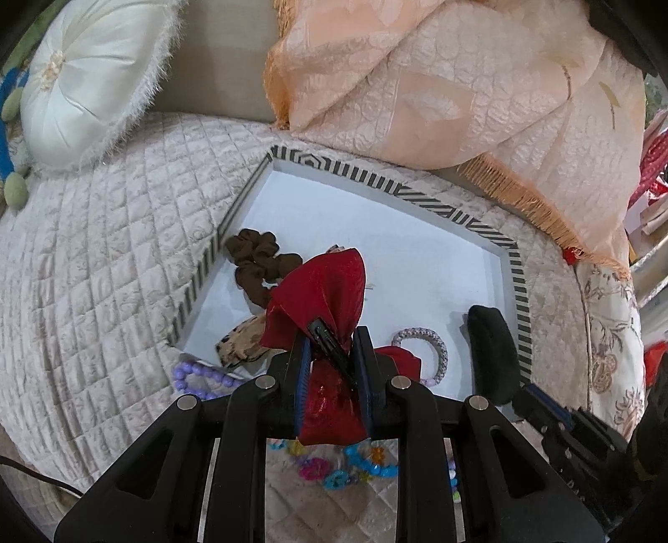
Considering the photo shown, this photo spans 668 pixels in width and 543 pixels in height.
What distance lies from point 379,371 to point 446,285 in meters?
0.209

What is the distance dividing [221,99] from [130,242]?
28.3 centimetres

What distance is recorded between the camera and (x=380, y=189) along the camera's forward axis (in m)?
0.273

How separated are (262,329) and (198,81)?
41.5 centimetres

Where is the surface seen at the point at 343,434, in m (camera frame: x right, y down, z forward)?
(0.006, 0.078, 0.108)

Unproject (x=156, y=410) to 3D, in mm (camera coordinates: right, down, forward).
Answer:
(-139, 109, 150)

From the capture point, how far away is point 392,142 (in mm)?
306

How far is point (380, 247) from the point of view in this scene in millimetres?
261

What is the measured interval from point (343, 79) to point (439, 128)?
0.137 metres

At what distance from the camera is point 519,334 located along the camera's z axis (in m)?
0.229

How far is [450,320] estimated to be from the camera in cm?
24.1

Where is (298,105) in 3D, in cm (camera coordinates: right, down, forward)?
(-4.3, -22.9, 29.6)

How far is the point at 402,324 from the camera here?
8.98 inches

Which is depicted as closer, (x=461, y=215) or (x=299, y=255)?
(x=299, y=255)

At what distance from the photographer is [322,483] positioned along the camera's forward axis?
0.152 metres

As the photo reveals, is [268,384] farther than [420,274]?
No

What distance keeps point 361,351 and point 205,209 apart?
8.92 inches

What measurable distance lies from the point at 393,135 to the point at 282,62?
0.172 meters

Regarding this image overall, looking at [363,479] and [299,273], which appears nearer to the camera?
[299,273]

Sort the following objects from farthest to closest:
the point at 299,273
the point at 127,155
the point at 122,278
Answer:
the point at 127,155 > the point at 122,278 > the point at 299,273

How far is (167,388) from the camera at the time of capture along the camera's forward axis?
0.529 ft

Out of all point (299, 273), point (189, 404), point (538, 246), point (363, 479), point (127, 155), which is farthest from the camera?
point (538, 246)

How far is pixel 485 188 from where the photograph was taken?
0.327 m
